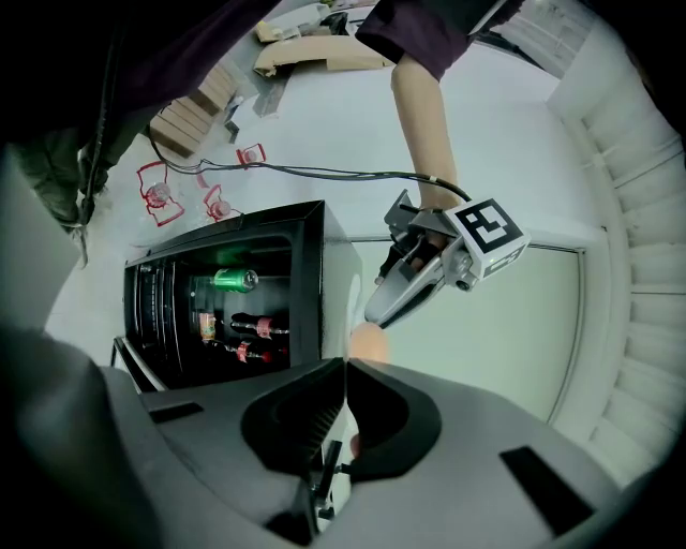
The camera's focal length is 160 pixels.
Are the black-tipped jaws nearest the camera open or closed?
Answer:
Closed or nearly closed
How much distance separates the camera from the spot at pixel (225, 334)? (in inches) Leave out the unit.
Answer:
20.2
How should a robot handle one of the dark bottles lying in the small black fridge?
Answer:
Grip it firmly around its middle
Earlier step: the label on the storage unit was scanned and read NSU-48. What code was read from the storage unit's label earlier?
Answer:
The label read NSU-48.
I'm trying to figure out if the spot at pixel (245, 359) or the spot at pixel (485, 252) is closer to the camera. Which?
Answer:
spot at pixel (485, 252)
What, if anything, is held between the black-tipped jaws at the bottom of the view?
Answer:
Nothing clearly visible
farther from camera: the spot at pixel (346, 164) or the green can near (234, 280)?
Answer:
spot at pixel (346, 164)
